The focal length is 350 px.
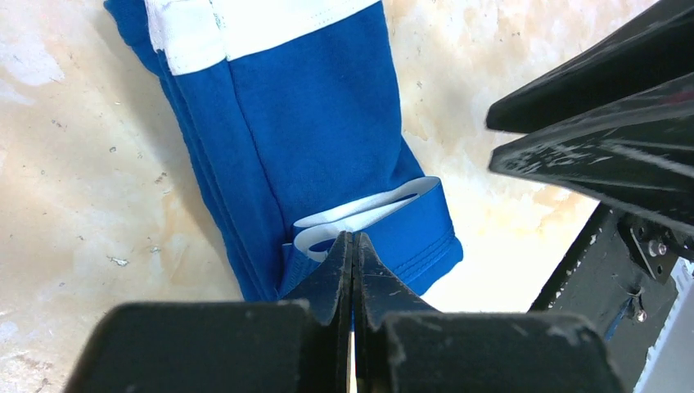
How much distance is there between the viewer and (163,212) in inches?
5.23

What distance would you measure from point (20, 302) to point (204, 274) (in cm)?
5.5

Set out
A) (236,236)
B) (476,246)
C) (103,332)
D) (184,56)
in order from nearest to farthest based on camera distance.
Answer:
(103,332) < (184,56) < (236,236) < (476,246)

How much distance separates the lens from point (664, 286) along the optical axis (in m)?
0.291

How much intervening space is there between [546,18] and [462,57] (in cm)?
8.7

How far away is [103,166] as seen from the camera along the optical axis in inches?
4.90

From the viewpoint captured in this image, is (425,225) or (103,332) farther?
(425,225)

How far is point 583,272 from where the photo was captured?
9.79 inches

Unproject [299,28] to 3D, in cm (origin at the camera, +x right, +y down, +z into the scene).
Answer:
(-1.9, -6.1, 12.9)

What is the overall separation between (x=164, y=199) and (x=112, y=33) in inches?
2.46

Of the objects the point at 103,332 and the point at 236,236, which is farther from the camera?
the point at 236,236

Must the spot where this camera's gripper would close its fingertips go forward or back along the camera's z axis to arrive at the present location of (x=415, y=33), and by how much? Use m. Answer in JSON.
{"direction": "forward", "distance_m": 0.039}

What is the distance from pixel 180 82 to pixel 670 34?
0.494 feet

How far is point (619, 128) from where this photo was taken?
10.4 centimetres

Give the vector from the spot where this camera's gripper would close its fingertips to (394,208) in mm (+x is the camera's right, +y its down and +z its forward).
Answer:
(18, -14, 3)

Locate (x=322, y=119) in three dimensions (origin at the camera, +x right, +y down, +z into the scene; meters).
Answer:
(-0.012, -0.031, 0.140)

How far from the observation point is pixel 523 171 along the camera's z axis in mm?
131

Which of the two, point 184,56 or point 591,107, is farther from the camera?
point 591,107

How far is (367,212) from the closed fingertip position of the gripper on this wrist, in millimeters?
14

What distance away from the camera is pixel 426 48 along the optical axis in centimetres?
19.1

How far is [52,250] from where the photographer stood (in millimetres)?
118

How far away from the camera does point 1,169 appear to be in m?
0.112

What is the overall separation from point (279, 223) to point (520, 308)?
168 millimetres

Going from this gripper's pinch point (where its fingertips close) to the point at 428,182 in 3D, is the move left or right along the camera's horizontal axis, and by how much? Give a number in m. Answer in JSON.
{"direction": "right", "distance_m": 0.034}

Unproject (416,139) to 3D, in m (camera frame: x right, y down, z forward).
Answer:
(0.033, -0.030, 0.187)

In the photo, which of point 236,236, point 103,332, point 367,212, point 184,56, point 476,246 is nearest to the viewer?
point 103,332

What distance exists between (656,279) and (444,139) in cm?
22.7
